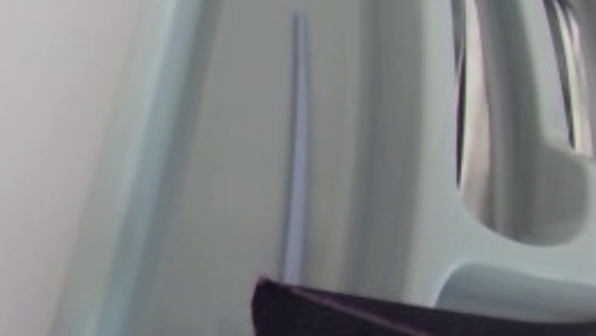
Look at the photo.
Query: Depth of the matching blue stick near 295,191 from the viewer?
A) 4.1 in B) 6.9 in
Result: B)
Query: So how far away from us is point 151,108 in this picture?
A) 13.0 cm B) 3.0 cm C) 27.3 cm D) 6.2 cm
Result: A)
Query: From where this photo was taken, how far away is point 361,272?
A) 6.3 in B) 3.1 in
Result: A)
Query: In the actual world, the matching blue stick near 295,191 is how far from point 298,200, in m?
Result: 0.003 m
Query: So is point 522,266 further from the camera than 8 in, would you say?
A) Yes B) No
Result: B)
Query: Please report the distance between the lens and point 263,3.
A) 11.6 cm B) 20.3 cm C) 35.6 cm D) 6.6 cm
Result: B)
